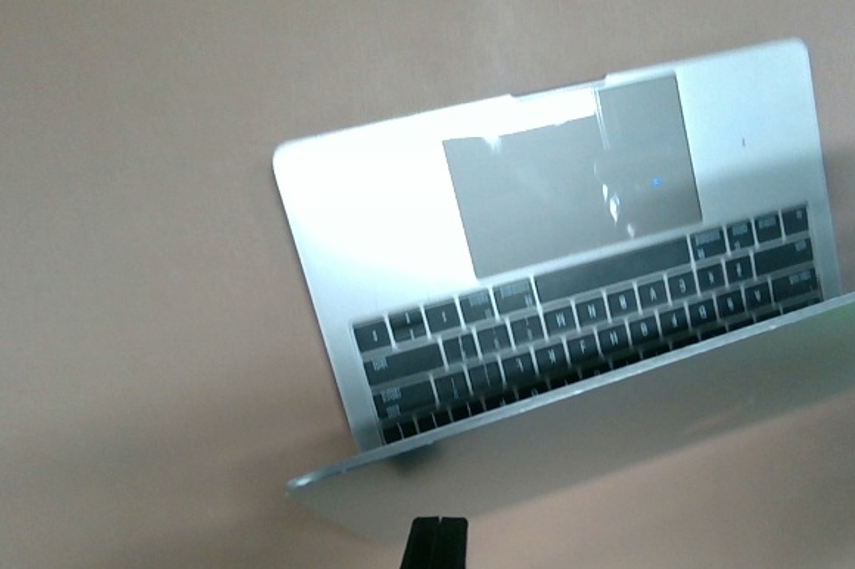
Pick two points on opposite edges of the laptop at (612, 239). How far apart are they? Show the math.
Physical size ≈ 30.4 cm
Opposite edges: (315, 304), (826, 193)
Size in the image = √((826 − 315)² + (304 − 193)²) = 523 px
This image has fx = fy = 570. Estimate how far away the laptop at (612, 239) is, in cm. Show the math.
Distance = focal length × physical size / size in the image = 570 × 30.4 / 523 = 33.1 cm
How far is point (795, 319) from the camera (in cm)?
25.6
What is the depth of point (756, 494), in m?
0.359
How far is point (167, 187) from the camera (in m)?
0.274
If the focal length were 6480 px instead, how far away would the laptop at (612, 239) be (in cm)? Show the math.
Distance = focal length × physical size / size in the image = 6480 × 30.4 / 523 = 376.7 cm
